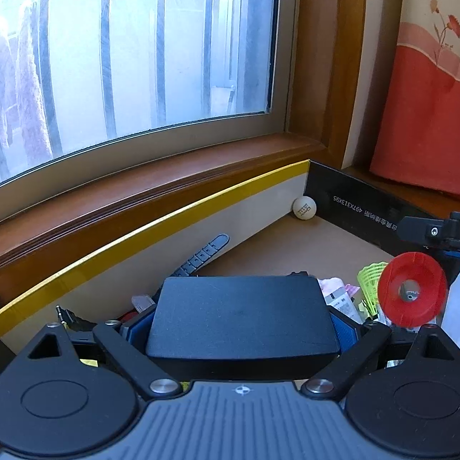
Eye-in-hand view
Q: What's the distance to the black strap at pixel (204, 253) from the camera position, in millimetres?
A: Depth: 281 mm.
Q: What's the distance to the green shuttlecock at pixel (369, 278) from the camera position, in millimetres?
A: Depth: 296 mm.
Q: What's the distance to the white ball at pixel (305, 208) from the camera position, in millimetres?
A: Depth: 435 mm.
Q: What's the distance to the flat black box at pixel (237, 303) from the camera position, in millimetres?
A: Depth: 115 mm.
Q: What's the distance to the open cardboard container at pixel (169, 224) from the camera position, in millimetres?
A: Depth: 281 mm.
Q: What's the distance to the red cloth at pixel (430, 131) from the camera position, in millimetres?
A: Depth: 523 mm.
